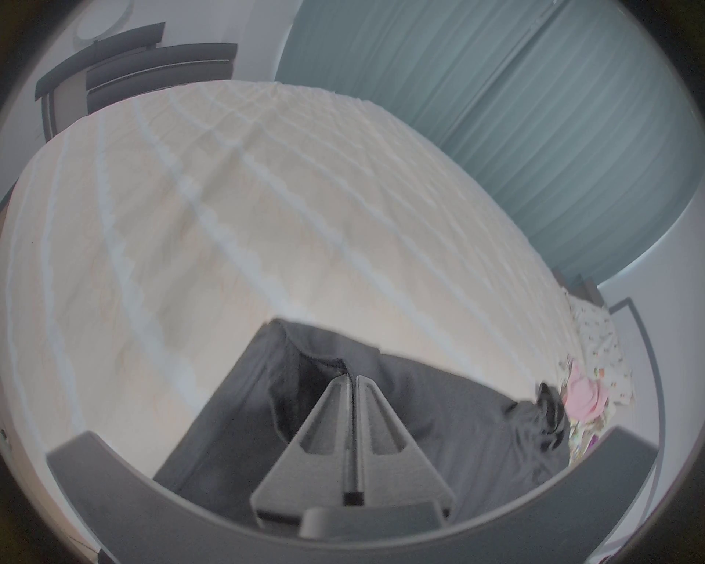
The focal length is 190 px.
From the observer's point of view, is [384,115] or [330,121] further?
[384,115]

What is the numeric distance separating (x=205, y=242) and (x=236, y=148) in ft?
0.471

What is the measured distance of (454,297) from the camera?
8.23 inches

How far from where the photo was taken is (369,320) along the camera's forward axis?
14.5 cm

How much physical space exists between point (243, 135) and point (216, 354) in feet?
0.879

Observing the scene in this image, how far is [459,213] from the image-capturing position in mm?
370

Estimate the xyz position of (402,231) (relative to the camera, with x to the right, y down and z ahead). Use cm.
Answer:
(6.2, -6.2, 22.5)

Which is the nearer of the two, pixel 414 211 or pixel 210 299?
pixel 210 299

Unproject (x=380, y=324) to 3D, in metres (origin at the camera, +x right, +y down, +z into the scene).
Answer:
(0.023, 0.033, 0.148)

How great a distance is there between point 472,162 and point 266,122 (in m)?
1.330

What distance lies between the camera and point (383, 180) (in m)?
0.276

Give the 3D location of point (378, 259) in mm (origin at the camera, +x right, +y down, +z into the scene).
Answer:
(25, -21, 181)

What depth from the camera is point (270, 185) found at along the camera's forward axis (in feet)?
0.556

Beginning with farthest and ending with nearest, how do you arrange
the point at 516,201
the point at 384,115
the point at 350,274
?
the point at 516,201, the point at 384,115, the point at 350,274

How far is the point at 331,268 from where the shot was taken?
0.505 feet

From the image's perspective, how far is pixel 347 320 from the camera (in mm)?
138

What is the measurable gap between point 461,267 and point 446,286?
2.55 inches

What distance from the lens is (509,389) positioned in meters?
0.181

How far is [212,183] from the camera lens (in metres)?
0.140

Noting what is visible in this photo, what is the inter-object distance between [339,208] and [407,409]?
191 millimetres

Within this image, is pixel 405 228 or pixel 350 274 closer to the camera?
pixel 350 274

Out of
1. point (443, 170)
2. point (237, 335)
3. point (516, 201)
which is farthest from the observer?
point (516, 201)

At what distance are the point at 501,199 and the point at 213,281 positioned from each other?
1.558 m
